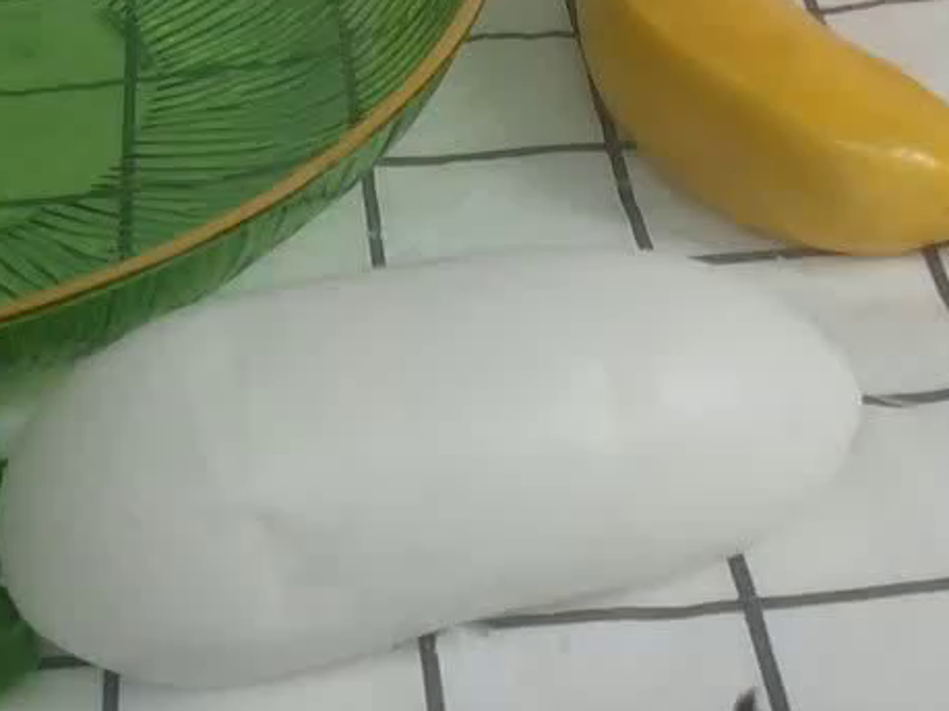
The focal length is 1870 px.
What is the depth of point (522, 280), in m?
0.268
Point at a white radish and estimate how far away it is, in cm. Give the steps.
Location: (398, 451)
Edge pixels: (380, 271), (462, 621)
Apparent span = √((462 - 380)² + (621 - 271)²) = 359 px
Actual span ≈ 5.1 cm
Distance = focal length · actual span / apparent span = 1870 · 5.1 / 359 = 26.6 cm
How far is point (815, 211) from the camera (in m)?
0.325
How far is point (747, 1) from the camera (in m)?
0.338
